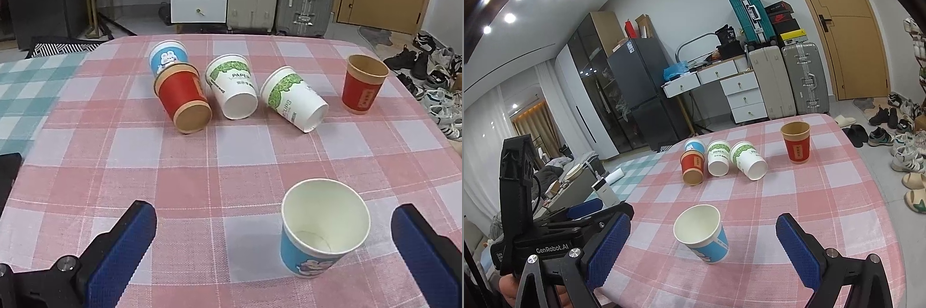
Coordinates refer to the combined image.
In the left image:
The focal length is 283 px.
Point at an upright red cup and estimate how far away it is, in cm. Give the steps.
Pixel: (363, 84)
Endpoints: (345, 78), (380, 89)
Apparent span = sqrt((380 - 345)^2 + (89 - 78)^2) = 37 px
True span: about 6.0 cm
Depth = focal length * true span / apparent span = 283 * 6.0 / 37 = 45.9 cm
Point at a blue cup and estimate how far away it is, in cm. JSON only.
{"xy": [322, 233], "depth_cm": 28.3}
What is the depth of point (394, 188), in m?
0.352
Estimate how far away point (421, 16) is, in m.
2.355
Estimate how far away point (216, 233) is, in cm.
27.5
